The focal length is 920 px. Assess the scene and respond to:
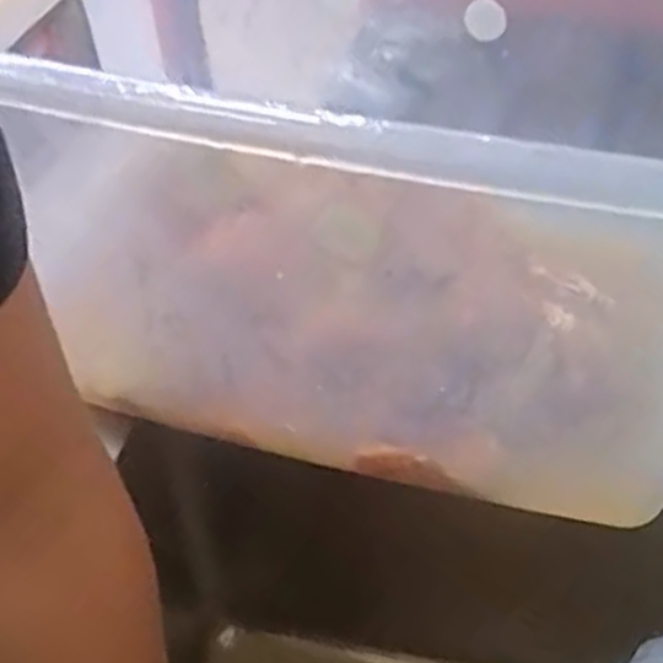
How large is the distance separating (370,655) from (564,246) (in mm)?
371

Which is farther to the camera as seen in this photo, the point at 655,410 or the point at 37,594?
the point at 655,410

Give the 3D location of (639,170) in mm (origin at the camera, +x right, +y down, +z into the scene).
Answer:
(99, -51, 298)

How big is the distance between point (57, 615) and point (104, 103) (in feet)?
0.614

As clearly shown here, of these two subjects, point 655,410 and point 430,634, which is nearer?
point 655,410

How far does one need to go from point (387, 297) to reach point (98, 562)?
249 millimetres

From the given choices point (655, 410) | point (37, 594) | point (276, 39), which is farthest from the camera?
point (276, 39)

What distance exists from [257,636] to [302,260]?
35.5 centimetres

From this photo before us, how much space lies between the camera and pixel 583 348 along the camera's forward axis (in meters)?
0.505

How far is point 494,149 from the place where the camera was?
0.310m

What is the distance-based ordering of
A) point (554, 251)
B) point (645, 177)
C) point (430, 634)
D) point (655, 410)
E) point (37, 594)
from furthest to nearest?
point (430, 634) > point (554, 251) > point (655, 410) > point (37, 594) > point (645, 177)

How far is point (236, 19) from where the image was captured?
2.019 feet

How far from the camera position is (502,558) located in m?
0.646

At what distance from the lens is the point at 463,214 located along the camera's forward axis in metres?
0.563

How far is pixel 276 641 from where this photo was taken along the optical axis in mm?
740

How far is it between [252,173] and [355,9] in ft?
0.386

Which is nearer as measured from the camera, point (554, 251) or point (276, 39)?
point (554, 251)

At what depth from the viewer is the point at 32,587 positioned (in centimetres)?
32.5

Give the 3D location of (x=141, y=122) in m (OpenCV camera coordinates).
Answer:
(-0.067, -0.073, 0.338)

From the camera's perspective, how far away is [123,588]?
1.162 ft

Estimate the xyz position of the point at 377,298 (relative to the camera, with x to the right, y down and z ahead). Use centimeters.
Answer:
(2.7, -1.7, 52.8)

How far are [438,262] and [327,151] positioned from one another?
9.15 inches

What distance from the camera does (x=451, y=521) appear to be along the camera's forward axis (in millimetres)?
642
